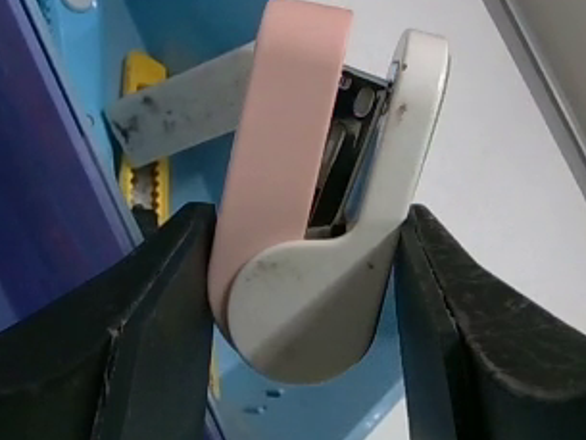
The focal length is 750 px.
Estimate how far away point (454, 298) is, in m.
0.093
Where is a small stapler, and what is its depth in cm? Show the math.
Position in the image: (333, 139)
Opposite edges: (213, 313), (305, 3)
Apparent span = √((305 − 213)² + (313 − 3)²) = 323 px
Actual span ≈ 5.5 cm
Depth = focal length × actual span / apparent span = 750 × 5.5 / 323 = 12.8 cm
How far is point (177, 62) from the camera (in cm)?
23.6
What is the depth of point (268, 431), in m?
0.199
